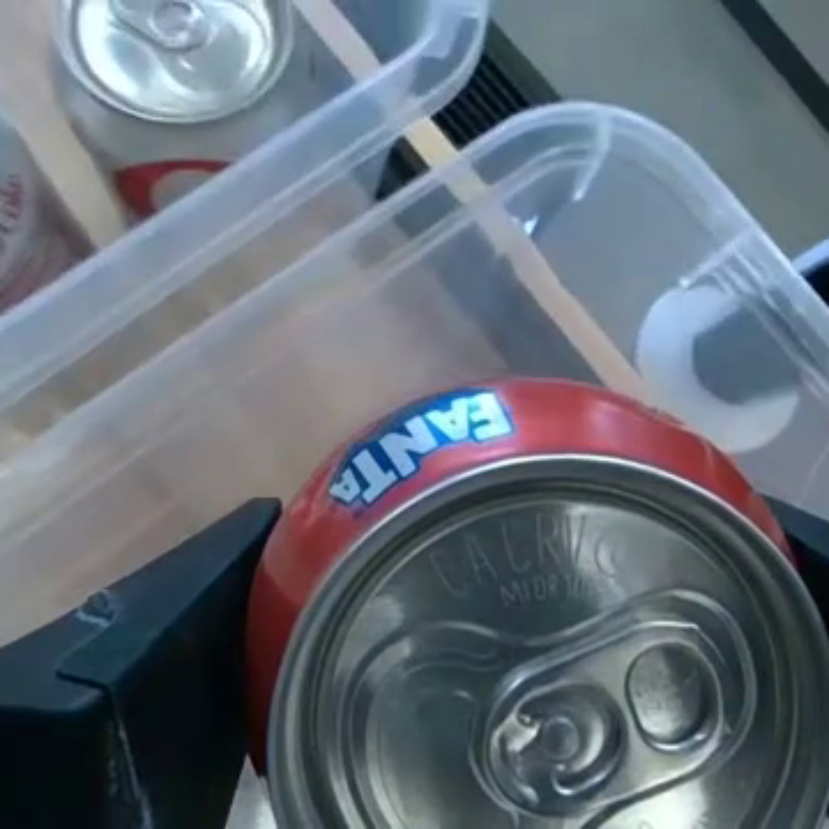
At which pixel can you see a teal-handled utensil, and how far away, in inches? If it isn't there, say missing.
missing
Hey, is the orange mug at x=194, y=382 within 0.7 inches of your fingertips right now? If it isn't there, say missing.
missing
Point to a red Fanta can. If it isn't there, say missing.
x=526, y=622
